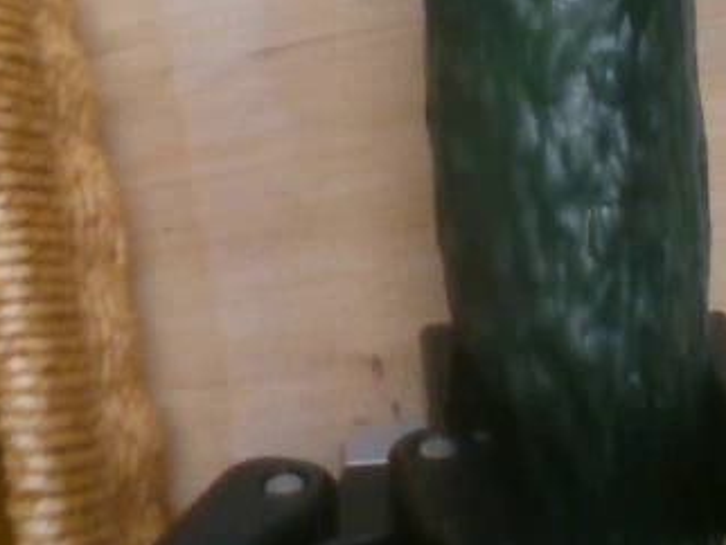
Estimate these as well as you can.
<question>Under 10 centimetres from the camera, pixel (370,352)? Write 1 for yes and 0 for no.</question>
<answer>0</answer>
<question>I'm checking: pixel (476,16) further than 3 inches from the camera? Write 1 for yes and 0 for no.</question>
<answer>1</answer>
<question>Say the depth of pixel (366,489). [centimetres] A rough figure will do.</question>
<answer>15 centimetres</answer>
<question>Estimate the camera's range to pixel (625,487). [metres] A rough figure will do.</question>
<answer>0.16 metres</answer>
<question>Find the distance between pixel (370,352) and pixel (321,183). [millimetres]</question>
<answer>33 millimetres</answer>
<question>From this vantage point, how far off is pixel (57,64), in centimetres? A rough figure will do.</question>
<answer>24 centimetres</answer>
